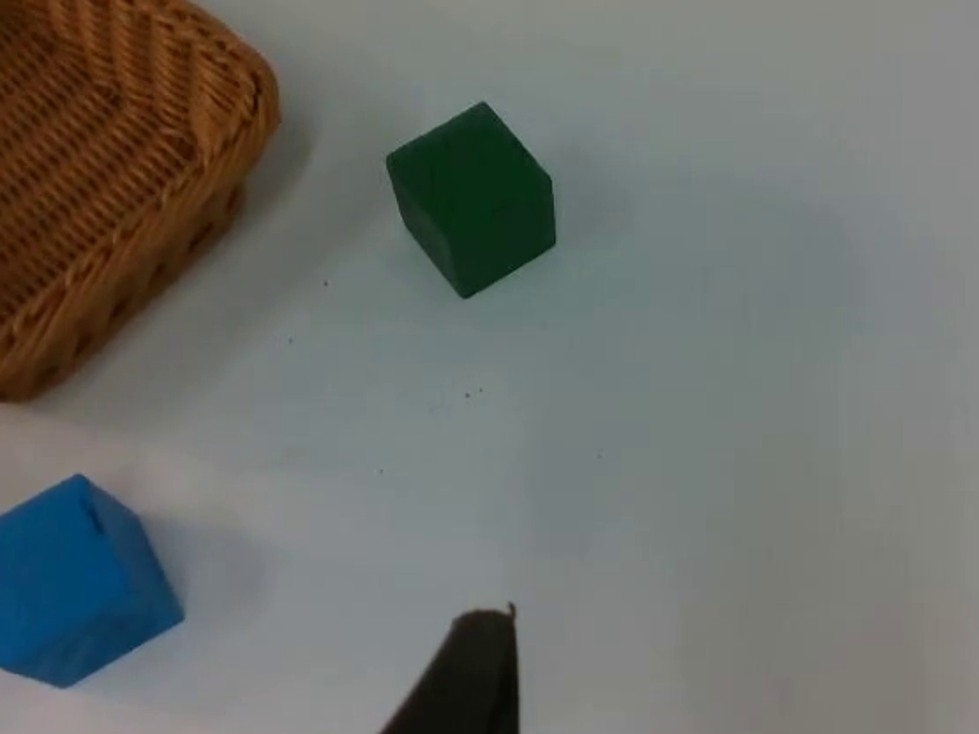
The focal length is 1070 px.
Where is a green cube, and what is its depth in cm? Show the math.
Position in the image: (471, 191)
Endpoints: (433, 131), (518, 267)
Apparent size = √((518 - 433)² + (267 - 131)²) = 160 px
Real size ≈ 6.5 cm
Distance from the camera = focal length × real size / apparent size = 1070 × 6.5 / 160 = 43.5 cm
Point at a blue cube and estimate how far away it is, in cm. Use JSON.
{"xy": [83, 584], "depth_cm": 35.8}
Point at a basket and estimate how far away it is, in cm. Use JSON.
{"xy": [138, 112], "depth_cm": 48.8}
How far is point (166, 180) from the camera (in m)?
0.470
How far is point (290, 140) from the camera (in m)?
0.494
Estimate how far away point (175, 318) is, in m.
0.456
